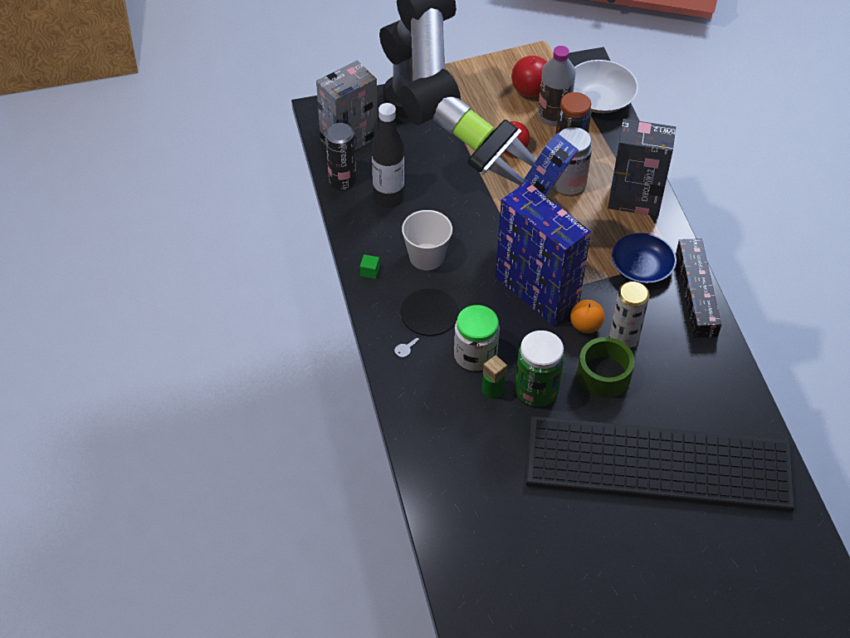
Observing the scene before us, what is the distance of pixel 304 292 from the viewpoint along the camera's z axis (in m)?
3.321

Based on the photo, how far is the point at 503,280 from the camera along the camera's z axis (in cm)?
249.2

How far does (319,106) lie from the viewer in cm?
263.5

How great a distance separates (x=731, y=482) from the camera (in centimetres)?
223.6

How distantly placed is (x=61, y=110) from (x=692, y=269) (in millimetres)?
1956

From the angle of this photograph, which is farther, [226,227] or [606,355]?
[226,227]

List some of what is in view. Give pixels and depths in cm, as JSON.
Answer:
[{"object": "jar", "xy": [578, 164], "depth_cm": 255.9}, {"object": "bowl", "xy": [605, 85], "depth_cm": 280.6}]

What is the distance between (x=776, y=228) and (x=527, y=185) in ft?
4.290

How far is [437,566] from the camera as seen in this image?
2.159 metres

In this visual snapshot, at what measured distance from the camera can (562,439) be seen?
2.283 m

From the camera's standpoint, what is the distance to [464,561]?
7.102 ft

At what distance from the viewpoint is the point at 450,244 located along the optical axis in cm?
255.5

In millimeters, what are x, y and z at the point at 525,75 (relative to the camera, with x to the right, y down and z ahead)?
(201, -486, 2733)

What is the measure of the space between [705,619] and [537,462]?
0.366 metres

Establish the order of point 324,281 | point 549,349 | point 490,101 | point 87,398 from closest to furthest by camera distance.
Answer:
point 549,349, point 490,101, point 87,398, point 324,281

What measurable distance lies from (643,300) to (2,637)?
148.1cm

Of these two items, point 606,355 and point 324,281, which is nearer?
point 606,355

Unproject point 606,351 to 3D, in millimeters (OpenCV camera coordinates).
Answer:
(317, 57, 2390)
